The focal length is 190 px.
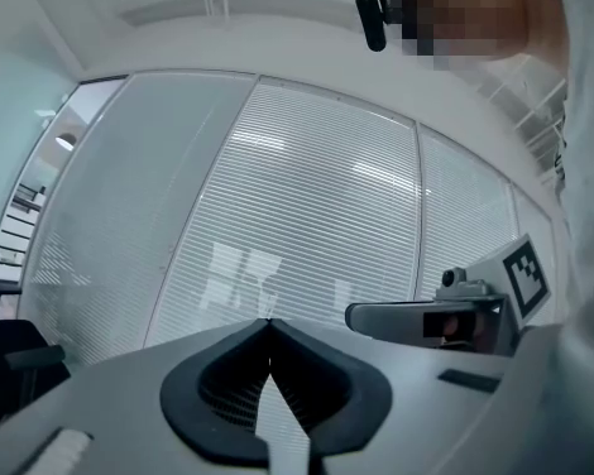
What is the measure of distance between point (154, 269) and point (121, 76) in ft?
6.090

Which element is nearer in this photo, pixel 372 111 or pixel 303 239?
pixel 303 239

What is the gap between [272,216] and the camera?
82.6 centimetres

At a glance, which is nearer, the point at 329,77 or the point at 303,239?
the point at 303,239

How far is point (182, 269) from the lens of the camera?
71.5cm

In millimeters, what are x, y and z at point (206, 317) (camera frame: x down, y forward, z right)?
(334, 689, -357)

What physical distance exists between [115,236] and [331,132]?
128.1cm

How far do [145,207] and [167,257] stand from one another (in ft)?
0.954

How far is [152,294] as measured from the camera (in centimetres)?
66.6

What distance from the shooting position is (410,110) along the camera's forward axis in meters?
1.111

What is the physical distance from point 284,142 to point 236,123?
302 millimetres

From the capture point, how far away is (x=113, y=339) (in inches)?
23.01

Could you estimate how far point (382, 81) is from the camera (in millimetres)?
1010

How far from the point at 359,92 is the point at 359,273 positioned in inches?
45.79

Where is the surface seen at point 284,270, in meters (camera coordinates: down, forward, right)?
(0.138, 0.781, -0.048)

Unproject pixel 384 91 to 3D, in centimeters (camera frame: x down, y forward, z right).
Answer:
(-95.5, 105.5, 62.5)

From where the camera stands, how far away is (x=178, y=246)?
0.732m

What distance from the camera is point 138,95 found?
0.895m

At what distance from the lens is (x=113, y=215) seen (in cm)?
70.6

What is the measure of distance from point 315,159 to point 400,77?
83.8cm

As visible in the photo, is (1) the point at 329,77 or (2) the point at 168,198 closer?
(2) the point at 168,198
